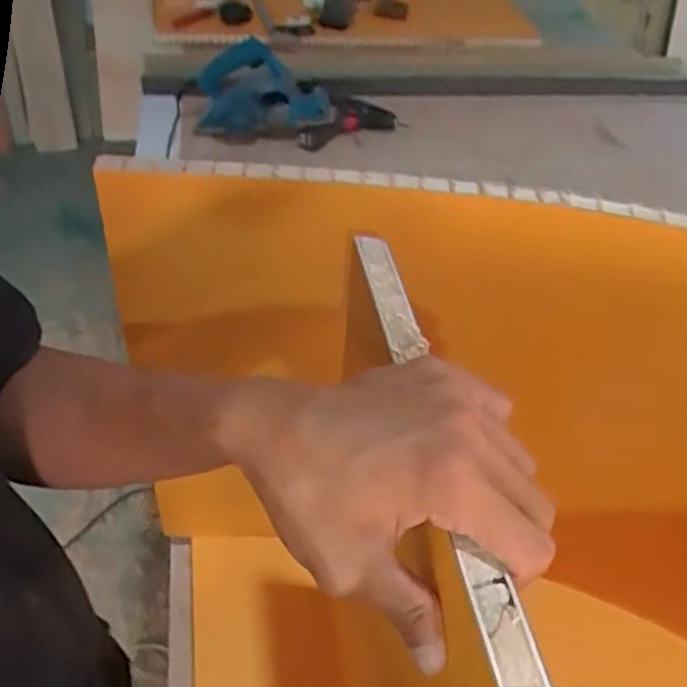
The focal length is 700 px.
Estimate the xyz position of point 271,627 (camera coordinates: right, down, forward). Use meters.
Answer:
(-0.069, 0.270, 0.664)

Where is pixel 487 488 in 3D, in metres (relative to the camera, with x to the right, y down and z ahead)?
(0.055, 0.055, 0.265)

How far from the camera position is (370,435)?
0.269m

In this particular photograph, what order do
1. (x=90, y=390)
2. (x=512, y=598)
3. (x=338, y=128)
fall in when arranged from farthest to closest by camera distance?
(x=338, y=128) → (x=90, y=390) → (x=512, y=598)

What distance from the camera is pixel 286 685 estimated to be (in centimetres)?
62.3

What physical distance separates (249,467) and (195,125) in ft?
4.239

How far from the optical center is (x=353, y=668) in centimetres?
61.5

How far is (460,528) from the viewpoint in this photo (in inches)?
10.37

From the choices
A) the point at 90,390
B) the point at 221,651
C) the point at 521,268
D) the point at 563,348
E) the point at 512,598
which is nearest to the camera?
the point at 512,598

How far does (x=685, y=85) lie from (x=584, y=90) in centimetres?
21.2

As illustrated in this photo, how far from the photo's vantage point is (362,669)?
61.2 cm

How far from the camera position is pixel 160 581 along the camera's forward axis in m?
1.498

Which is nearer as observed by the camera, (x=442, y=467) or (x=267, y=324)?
(x=442, y=467)

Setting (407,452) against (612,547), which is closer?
(407,452)

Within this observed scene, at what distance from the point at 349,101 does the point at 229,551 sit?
1.077 metres

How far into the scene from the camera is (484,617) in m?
0.250

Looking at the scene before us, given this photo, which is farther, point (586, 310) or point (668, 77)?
point (668, 77)

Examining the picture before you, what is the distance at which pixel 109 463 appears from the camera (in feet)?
1.224

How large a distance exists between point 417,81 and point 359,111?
0.846ft

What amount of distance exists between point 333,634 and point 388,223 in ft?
1.269

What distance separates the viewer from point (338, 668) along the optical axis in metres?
0.620

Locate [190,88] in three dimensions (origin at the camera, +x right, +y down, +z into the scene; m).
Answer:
(-0.308, -0.514, 1.409)

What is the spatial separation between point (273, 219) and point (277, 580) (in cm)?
39.1
